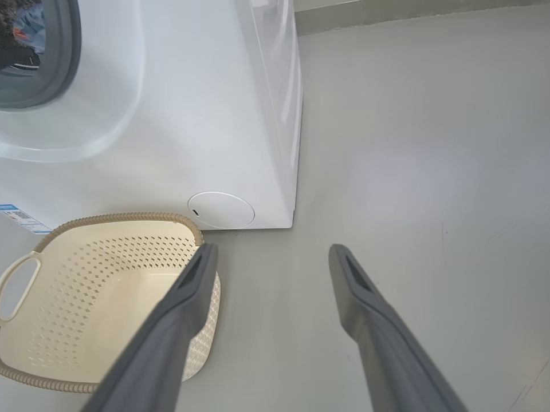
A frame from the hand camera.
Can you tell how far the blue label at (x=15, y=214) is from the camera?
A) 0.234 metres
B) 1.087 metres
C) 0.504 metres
C)
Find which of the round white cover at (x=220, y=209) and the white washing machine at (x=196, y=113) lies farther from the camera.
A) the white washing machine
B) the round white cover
B)
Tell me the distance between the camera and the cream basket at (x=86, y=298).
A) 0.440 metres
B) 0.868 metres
A)
